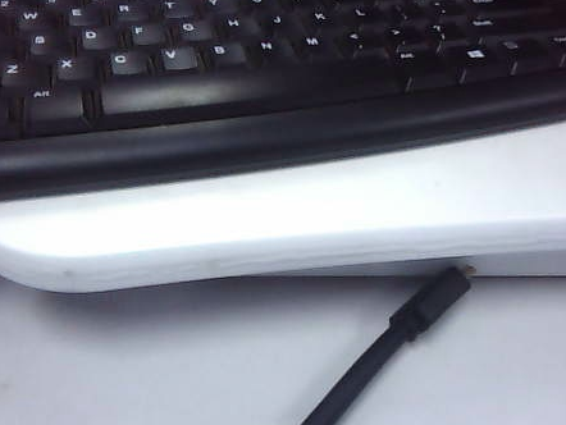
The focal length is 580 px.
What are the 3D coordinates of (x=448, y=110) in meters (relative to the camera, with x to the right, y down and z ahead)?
(0.061, -0.038, 0.215)

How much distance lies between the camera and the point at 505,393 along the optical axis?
0.20 m

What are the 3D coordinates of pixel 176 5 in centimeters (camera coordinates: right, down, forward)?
(-4.6, -8.8, 25.3)

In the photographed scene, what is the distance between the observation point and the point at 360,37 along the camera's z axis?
238 millimetres

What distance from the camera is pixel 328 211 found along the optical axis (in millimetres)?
192

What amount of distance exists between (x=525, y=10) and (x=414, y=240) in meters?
0.14

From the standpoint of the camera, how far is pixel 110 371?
0.688ft

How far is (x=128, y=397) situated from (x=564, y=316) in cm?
16.9

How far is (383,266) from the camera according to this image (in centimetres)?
22.3

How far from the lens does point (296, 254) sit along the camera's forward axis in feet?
0.61

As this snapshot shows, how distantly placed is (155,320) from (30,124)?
3.33 inches

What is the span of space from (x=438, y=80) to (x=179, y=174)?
0.10m

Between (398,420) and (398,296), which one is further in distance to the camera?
(398,296)

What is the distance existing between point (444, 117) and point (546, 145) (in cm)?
4.2

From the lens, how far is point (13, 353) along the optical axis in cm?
21.5

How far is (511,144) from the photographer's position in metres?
0.22

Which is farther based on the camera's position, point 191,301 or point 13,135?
point 191,301

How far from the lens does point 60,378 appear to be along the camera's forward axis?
20.8cm

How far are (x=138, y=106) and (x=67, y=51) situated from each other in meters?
0.04

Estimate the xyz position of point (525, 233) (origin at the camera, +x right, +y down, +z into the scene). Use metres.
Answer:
(0.081, 0.007, 0.192)

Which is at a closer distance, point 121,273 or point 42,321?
point 121,273
